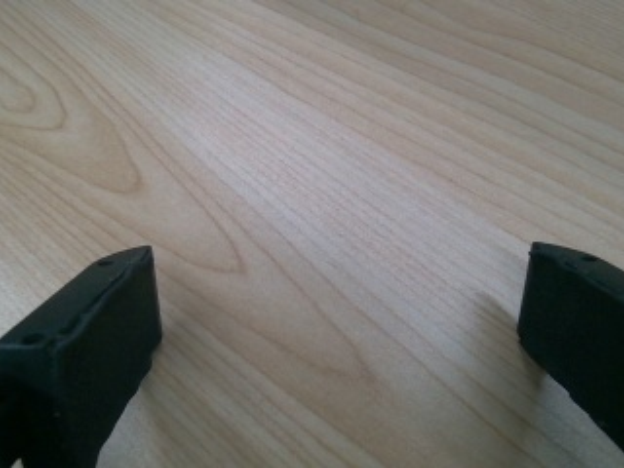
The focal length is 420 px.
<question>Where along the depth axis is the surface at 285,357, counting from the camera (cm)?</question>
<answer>9.8 cm</answer>
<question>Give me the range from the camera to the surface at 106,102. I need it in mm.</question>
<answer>134 mm</answer>
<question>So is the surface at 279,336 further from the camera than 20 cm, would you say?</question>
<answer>no</answer>
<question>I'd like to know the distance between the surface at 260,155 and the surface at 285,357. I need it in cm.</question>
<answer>6.0 cm</answer>
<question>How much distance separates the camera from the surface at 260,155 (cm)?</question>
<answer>12.5 cm</answer>
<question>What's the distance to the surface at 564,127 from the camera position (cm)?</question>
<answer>13.4 cm</answer>
